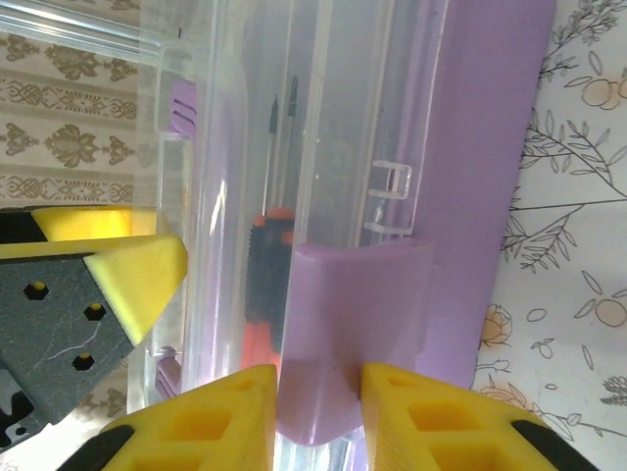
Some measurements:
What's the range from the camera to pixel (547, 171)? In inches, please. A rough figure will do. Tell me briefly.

6 inches, roughly.

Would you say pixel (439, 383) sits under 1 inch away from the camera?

no

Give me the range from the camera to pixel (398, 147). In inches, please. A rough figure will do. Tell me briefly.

Estimated at 5 inches.

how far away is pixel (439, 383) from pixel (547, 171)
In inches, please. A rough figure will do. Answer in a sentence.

I get 4 inches.

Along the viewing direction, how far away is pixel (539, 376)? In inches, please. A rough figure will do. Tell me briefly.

Estimated at 6 inches.

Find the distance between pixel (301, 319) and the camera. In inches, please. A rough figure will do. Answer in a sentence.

That's 4 inches.

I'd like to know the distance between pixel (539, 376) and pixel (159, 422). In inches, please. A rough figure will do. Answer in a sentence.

My estimate is 6 inches.

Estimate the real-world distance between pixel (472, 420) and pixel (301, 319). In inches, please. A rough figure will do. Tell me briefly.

About 2 inches.

